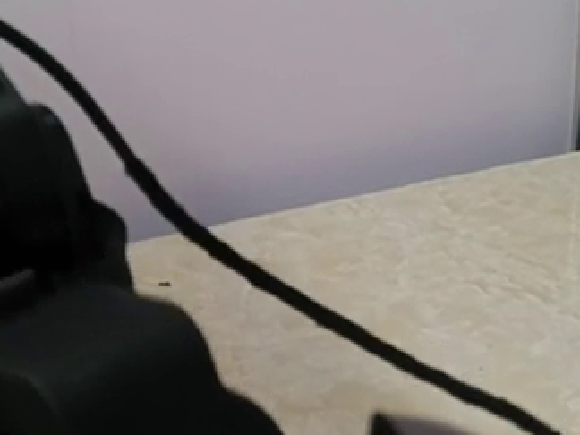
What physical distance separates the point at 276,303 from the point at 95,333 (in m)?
0.520

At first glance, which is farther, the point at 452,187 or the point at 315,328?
the point at 452,187

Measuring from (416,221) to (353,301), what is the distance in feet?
0.476

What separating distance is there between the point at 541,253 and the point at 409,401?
23.1 cm

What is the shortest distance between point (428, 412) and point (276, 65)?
0.394m

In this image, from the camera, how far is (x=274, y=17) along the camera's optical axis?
0.820 metres

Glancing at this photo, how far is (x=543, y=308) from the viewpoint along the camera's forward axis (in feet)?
2.174

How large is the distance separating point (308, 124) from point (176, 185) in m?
0.139

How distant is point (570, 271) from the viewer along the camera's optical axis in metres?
0.711

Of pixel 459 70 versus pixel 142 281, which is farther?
pixel 459 70

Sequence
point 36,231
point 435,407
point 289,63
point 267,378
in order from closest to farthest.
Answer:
point 36,231, point 435,407, point 267,378, point 289,63

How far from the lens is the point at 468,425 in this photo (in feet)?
1.793

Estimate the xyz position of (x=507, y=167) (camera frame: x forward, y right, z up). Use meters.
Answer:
(0.904, 0.217, 0.051)

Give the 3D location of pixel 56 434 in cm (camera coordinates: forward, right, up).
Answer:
(16.0, -4.2, -3.9)

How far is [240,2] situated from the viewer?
2.635 ft

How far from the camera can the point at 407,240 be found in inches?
30.43

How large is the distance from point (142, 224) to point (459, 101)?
0.341 meters

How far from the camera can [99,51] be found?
30.59 inches

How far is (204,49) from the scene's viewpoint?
31.85 inches

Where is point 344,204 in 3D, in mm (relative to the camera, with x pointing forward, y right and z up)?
(842, 50, 12)

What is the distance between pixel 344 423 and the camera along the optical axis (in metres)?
0.556

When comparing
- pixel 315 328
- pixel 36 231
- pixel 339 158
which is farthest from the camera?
pixel 339 158

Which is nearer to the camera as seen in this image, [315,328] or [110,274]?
[110,274]
